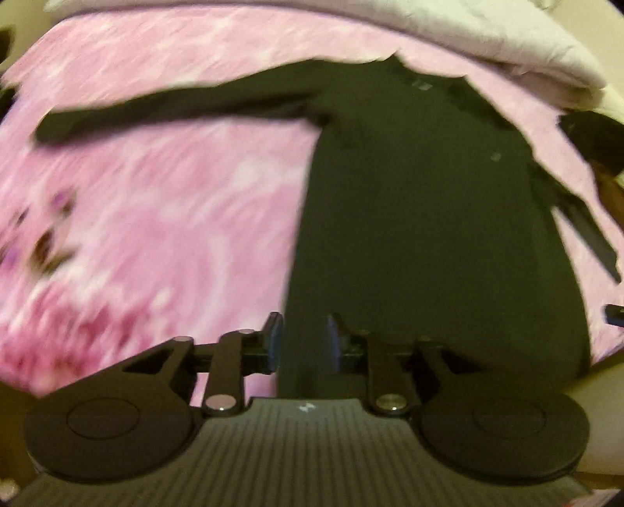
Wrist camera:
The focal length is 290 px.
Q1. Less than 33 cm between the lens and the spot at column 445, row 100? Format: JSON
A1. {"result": false}

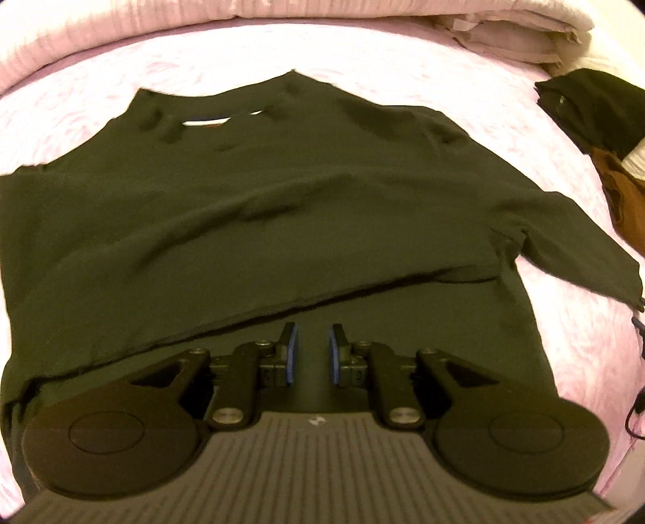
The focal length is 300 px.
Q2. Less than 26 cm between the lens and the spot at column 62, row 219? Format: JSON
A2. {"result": true}

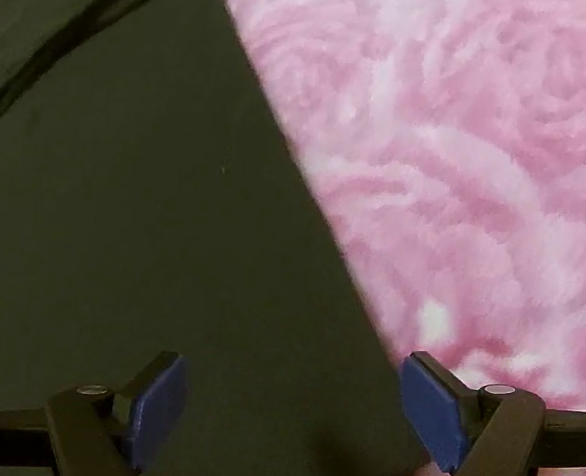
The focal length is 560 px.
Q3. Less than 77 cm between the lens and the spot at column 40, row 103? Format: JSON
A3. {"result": true}

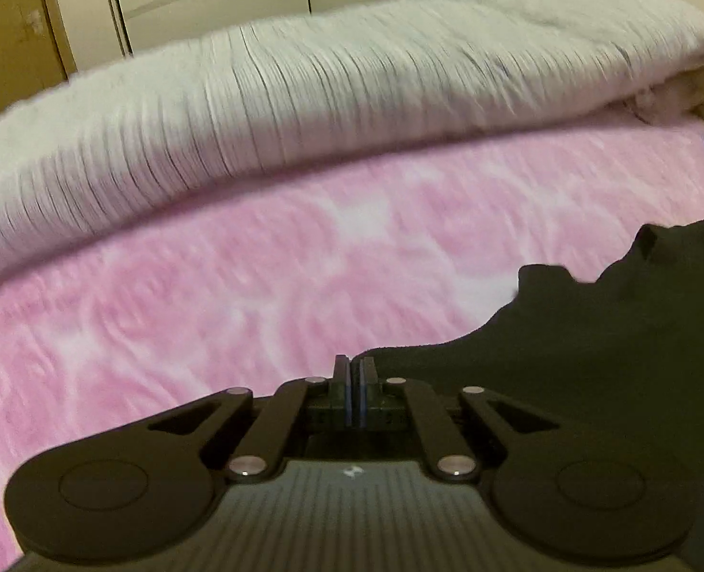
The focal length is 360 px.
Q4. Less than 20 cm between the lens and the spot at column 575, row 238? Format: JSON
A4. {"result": false}

